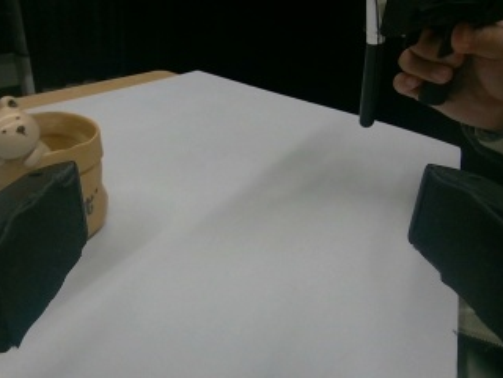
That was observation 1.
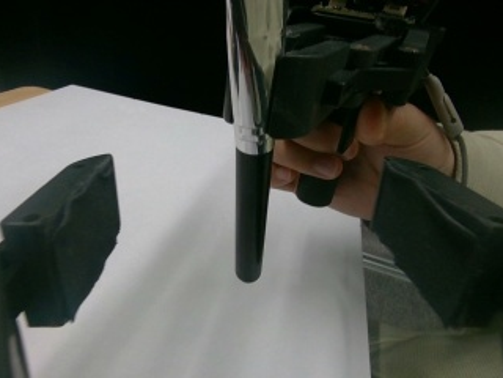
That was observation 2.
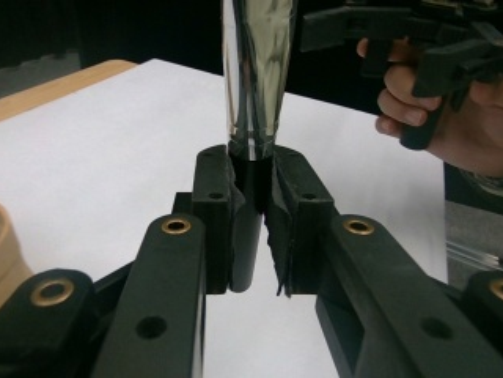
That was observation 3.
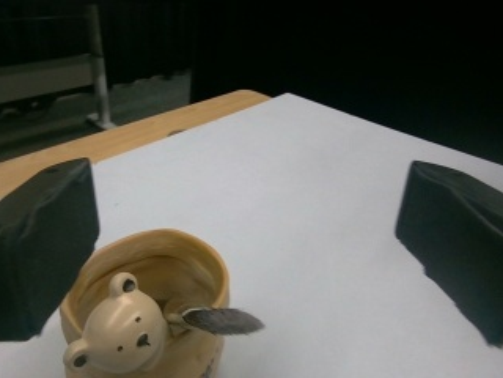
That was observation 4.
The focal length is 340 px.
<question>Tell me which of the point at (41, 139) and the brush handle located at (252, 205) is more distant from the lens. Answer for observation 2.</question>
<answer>point at (41, 139)</answer>
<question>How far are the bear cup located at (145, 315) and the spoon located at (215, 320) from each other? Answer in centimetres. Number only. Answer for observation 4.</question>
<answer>3.1</answer>
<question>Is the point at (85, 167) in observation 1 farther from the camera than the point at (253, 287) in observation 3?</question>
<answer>Nope</answer>
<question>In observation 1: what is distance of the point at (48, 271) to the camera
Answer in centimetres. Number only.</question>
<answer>6.8</answer>
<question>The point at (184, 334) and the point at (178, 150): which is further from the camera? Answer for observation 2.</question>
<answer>point at (178, 150)</answer>
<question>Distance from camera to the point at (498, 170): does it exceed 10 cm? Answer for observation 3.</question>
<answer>Yep</answer>
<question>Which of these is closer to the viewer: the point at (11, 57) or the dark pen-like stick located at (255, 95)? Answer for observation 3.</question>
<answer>dark pen-like stick located at (255, 95)</answer>
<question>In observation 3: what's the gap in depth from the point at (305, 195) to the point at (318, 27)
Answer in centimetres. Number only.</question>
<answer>18.1</answer>
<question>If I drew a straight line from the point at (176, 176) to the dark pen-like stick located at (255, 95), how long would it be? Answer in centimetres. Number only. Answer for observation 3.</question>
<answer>29.6</answer>
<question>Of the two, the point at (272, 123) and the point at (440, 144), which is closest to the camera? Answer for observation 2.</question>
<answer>point at (272, 123)</answer>
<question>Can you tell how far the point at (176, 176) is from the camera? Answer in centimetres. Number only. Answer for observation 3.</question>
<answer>35.4</answer>
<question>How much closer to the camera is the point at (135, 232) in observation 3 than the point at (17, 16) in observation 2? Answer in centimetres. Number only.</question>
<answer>84.6</answer>
